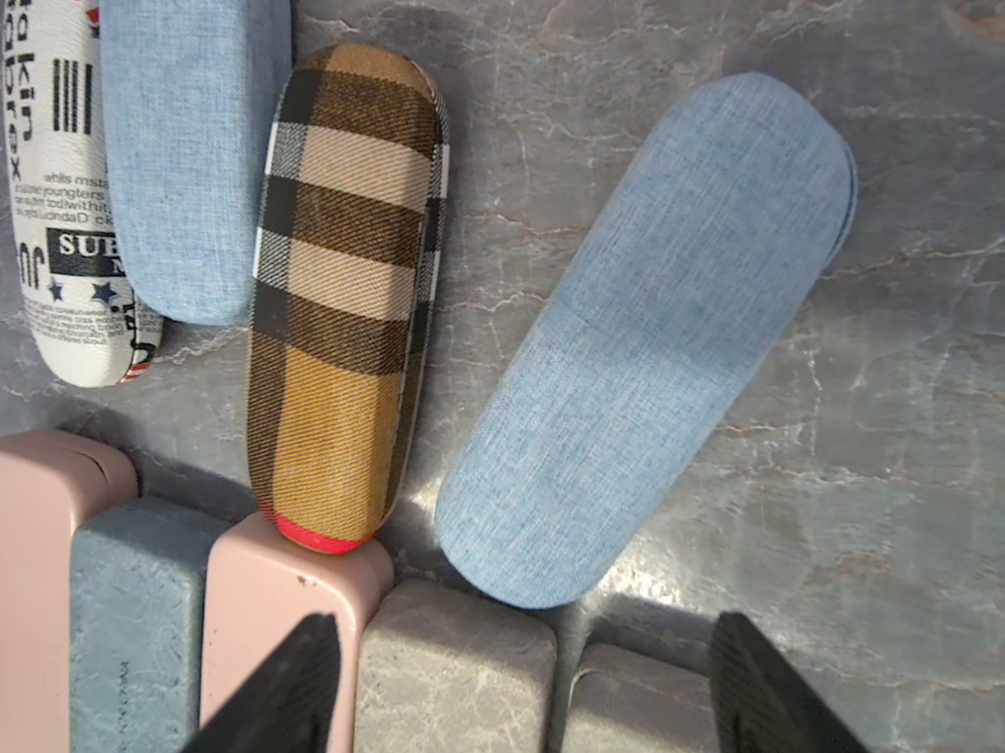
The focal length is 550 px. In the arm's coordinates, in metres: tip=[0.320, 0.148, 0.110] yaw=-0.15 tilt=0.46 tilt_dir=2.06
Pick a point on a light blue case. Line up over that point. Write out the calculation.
Light blue case: at (645, 344)
Going straight down, the gripper lands at: (588, 497)
Error right in the image ≈ 0.016 m
Error up in the image ≈ 0.043 m
Image right, in the arm's axes = (cos(yaw), sin(yaw)) = (cos(-0.15), sin(-0.15)) = (0.989, -0.149)
Image up, in the arm's axes = (-sin(yaw), cos(yaw)) = (0.149, 0.989)
Move = error right × image right + error up × image up = 0.016 × (0.989, -0.149) + 0.043 × (0.149, 0.989) = (0.022, 0.040) m
Goal = tip + move = (0.320, 0.148) + (0.022, 0.040) = (0.342, 0.188) m
Distance to move = √(0.022² + 0.040²) = 0.046 m
Lined up to begin with (within 0.02 m)? 0.046 ≥ 0.02, so no
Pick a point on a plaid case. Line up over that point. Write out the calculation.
Plaid case: at (343, 302)
Going straight down, the gripper lands at: (588, 497)
Error right in the image ≈ -0.074 m
Error up in the image ≈ 0.053 m
Image right, in the arm's axes = (cos(yaw), sin(yaw)) = (cos(-0.15), sin(-0.15)) = (0.989, -0.149)
Image up, in the arm's axes = (-sin(yaw), cos(yaw)) = (0.149, 0.989)
Move = error right × image right + error up × image up = -0.074 × (0.989, -0.149) + 0.053 × (0.149, 0.989) = (-0.065, 0.063) m
Goal = tip + move = (0.320, 0.148) + (-0.065, 0.063) = (0.255, 0.211) m
Distance to move = √((-0.065)² + 0.063²) = 0.091 m
Lined up to begin with (within 0.02 m)? 0.091 ≥ 0.02, so no
